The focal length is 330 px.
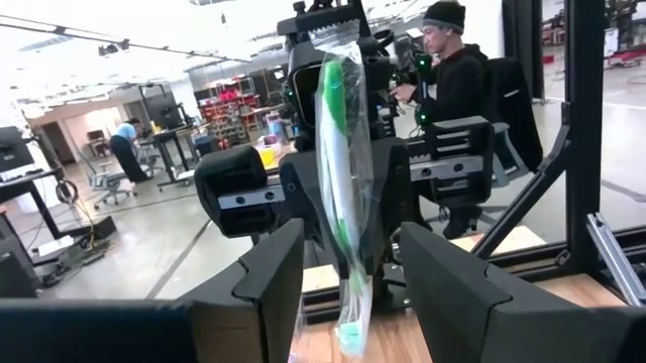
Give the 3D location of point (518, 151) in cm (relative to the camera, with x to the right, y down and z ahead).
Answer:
(99.7, -16.8, 167.6)

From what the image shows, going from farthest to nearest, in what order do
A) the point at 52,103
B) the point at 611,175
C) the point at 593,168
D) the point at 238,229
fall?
the point at 52,103, the point at 611,175, the point at 593,168, the point at 238,229

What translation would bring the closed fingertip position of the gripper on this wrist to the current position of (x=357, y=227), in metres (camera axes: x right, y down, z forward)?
(0.003, -0.001, 0.026)

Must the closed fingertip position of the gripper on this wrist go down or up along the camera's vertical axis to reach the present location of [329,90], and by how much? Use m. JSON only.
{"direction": "up", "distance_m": 0.051}

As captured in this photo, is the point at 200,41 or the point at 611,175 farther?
the point at 200,41

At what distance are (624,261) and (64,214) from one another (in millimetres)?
4891

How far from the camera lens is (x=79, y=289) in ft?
9.262

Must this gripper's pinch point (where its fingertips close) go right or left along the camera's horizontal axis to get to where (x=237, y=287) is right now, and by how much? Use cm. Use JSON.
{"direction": "left", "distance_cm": 2.7}

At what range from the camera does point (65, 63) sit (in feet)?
14.812

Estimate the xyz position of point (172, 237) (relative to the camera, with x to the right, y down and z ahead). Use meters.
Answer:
(-1.637, 0.571, 3.484)

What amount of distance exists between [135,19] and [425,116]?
4.628 meters

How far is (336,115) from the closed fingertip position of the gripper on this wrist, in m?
0.043

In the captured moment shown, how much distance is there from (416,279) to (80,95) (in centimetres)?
595.8

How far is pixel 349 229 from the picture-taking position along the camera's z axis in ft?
0.440

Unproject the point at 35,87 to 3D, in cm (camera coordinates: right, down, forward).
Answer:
(-396.5, -133.0, 443.3)

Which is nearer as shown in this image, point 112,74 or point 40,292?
point 40,292

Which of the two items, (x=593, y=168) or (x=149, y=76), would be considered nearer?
(x=593, y=168)

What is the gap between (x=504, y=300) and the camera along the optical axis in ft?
0.193

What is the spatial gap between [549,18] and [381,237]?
5521 millimetres

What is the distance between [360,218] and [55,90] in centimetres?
597.3

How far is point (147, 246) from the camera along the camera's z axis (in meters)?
3.402

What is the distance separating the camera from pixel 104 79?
186.81 inches

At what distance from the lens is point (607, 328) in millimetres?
37

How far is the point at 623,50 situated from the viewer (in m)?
4.807

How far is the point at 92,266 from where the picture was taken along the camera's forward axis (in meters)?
3.219

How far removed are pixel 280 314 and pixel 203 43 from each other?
5537 mm

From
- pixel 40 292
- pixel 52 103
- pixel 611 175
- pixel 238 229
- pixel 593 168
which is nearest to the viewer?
pixel 238 229
